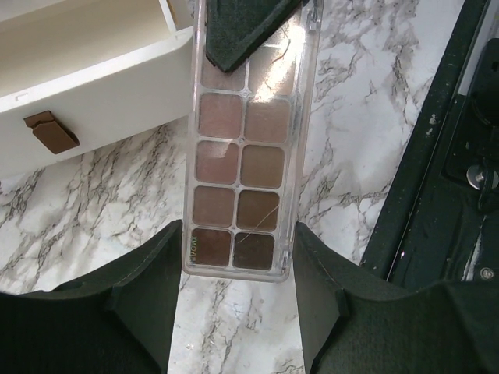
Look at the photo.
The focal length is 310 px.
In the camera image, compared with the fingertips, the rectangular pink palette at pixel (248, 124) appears higher.
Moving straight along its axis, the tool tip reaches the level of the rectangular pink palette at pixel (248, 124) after 3 centimetres.
